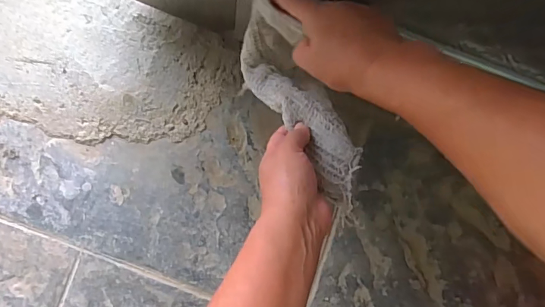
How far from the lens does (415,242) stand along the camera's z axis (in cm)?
60.6

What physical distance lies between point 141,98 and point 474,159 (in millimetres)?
431

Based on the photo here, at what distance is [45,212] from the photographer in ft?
1.784

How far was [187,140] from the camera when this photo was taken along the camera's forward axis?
0.580 meters

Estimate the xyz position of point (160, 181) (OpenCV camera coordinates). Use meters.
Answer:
(-0.150, 0.037, 0.570)

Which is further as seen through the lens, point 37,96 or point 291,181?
point 37,96

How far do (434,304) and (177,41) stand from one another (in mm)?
495

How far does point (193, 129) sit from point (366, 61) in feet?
1.020

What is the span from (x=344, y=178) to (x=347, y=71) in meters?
0.109

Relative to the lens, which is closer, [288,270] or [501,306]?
[288,270]

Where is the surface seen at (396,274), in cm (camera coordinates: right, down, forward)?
(16.6, 16.3, 59.4)

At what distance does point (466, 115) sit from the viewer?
0.269m

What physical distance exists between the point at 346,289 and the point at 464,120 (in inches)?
14.64

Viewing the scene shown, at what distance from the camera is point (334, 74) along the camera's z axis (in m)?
0.355

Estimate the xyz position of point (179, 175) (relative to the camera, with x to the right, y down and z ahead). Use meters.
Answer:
(-0.125, 0.030, 0.574)

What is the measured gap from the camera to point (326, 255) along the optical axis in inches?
22.99

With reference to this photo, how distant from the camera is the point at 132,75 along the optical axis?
0.572 m

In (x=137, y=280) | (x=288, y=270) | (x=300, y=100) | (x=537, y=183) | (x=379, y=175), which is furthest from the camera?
(x=379, y=175)

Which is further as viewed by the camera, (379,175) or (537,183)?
(379,175)

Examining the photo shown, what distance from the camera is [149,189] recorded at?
56.7cm

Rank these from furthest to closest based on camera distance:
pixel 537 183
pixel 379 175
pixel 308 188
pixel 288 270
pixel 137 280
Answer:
pixel 379 175, pixel 137 280, pixel 308 188, pixel 288 270, pixel 537 183

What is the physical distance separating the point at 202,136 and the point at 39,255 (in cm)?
26.1

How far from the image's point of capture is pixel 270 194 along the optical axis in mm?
351
